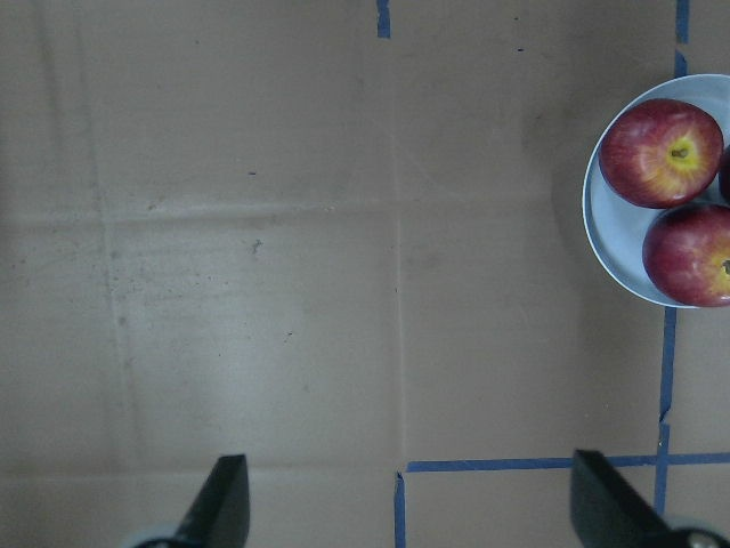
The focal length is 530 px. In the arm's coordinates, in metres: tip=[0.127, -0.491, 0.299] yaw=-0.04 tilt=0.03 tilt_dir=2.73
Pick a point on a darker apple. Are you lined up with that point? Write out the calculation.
Darker apple: pixel (659, 153)
Spot straight below the gripper: (393, 309)
Error right in the picture ≈ 0.183 m
Error up in the picture ≈ 0.117 m
Picture right, in the arm's axes = (cos(yaw), sin(yaw)) = (cos(-0.04), sin(-0.04)) = (0.999, -0.040)
Picture up, in the arm's axes = (-sin(yaw), cos(yaw)) = (0.040, 0.999)
Move = error right * picture right + error up * picture up = 0.183 * (0.999, -0.040) + 0.117 * (0.040, 0.999) = (0.187, 0.110) m
Target = tip + move = (0.127, -0.491) + (0.187, 0.110) = (0.314, -0.381) m
Length of the move = sqrt(0.187^2 + 0.110^2) = 0.217 m
Lined up (within 0.02 m)? 0.217 >= 0.02, so no
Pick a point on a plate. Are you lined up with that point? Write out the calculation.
Plate: pixel (617, 223)
Spot straight below the gripper: (393, 309)
Error right in the picture ≈ 0.182 m
Error up in the picture ≈ 0.069 m
Picture right, in the arm's axes = (cos(yaw), sin(yaw)) = (cos(-0.04), sin(-0.04)) = (0.999, -0.040)
Picture up, in the arm's axes = (-sin(yaw), cos(yaw)) = (0.040, 0.999)
Move = error right * picture right + error up * picture up = 0.182 * (0.999, -0.040) + 0.069 * (0.040, 0.999) = (0.185, 0.062) m
Target = tip + move = (0.127, -0.491) + (0.185, 0.062) = (0.312, -0.429) m
Length of the move = sqrt(0.185^2 + 0.062^2) = 0.195 m
Lined up (within 0.02 m)? 0.195 >= 0.02, so no
